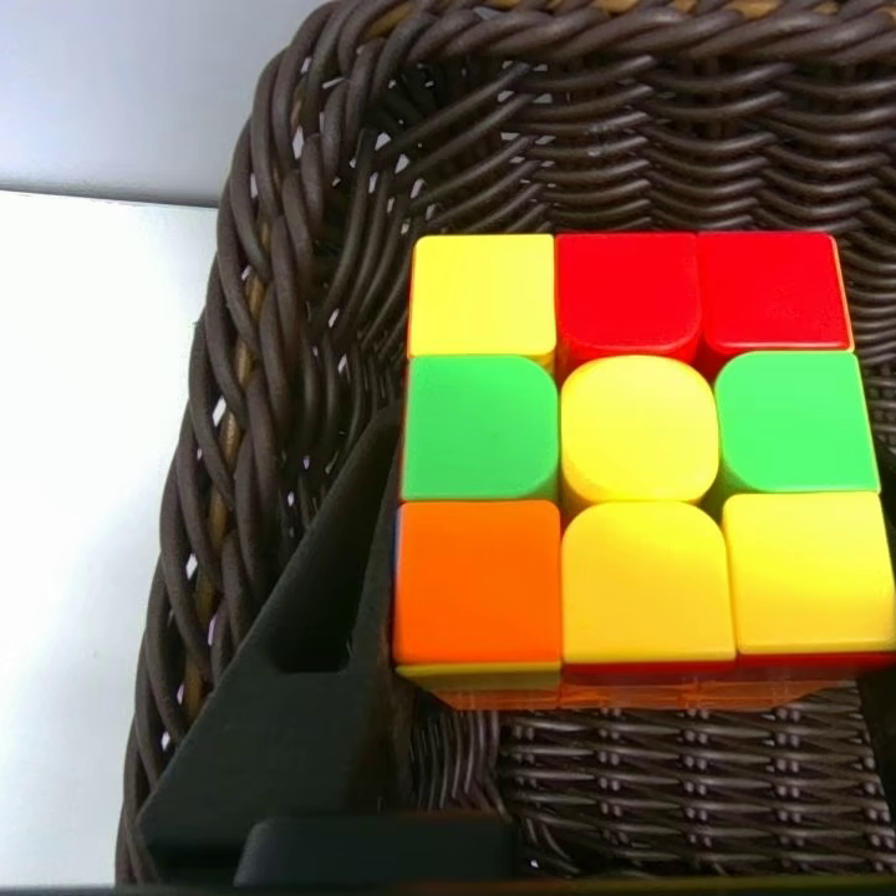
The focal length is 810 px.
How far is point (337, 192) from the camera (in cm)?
12.2
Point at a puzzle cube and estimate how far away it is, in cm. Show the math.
Position in the image: (637, 456)
Endpoints: (561, 432), (718, 426)
Size in the image = √((718 − 561)² + (432 − 426)²) = 157 px
Physical size ≈ 1.9 cm
Depth = focal length × physical size ÷ size in the image = 810 × 1.9 ÷ 157 = 9.8 cm
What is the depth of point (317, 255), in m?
0.12
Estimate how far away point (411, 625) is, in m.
0.09
